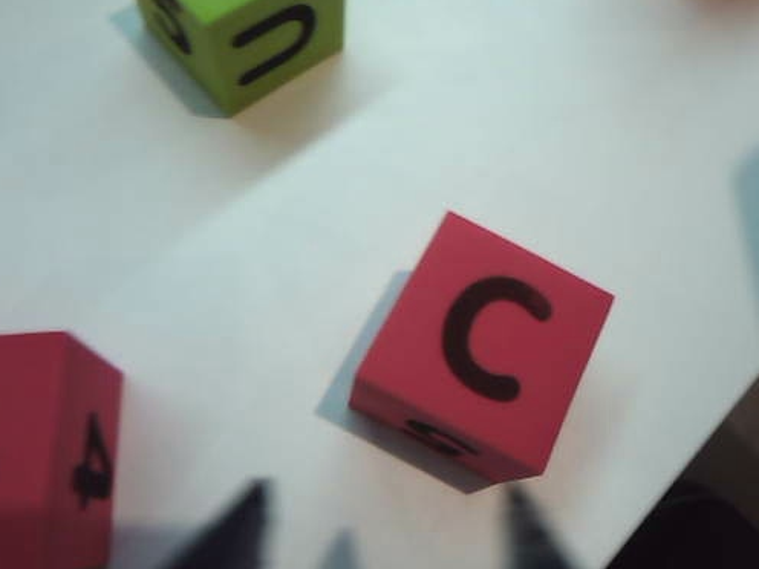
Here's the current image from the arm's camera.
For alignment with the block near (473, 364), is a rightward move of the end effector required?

Yes

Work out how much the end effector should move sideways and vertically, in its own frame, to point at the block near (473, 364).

Move 0.013 meters right and 0.032 meters down.

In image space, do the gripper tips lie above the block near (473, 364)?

No.

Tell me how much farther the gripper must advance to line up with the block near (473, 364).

0.068 meters from the fingertips.

